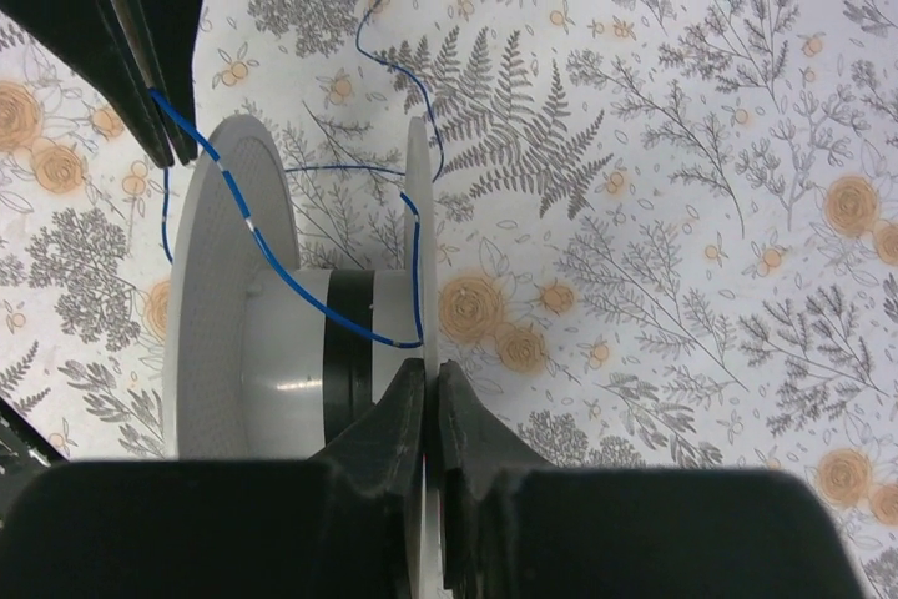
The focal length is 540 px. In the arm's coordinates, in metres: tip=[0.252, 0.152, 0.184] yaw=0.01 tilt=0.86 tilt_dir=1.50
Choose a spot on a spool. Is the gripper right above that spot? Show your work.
Spool: pixel (277, 376)
Spot straight below the gripper: (410, 331)
Gap right in the image ≈ -0.049 m
Gap up in the image ≈ -0.006 m
Image right, in the arm's axes = (cos(yaw), sin(yaw)) = (cos(0.01), sin(0.01)) = (1.000, 0.010)
Image up, in the arm's axes = (-sin(yaw), cos(yaw)) = (-0.010, 1.000)
Move = gap right × image right + gap up × image up = -0.049 × (1.000, 0.010) + (-0.006) × (-0.010, 1.000) = (-0.049, -0.006) m
Goal = tip + move = (0.252, 0.152) + (-0.049, -0.006) = (0.203, 0.146) m
Length of the move = √((-0.049)² + (-0.006)²) = 0.049 m
Lined up (within 0.02 m)? 0.049 ≥ 0.02, so no
